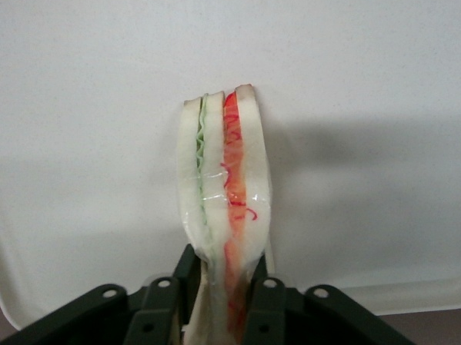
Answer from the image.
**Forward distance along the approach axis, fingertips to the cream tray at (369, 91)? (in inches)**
1.7 inches

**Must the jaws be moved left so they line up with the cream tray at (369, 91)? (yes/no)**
no

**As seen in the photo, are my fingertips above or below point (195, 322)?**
above

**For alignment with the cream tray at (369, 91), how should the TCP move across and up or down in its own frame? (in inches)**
right 3.6 inches / up 3.7 inches

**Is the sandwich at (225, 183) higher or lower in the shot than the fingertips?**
higher

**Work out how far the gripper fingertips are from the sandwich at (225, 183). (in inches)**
1.7 inches

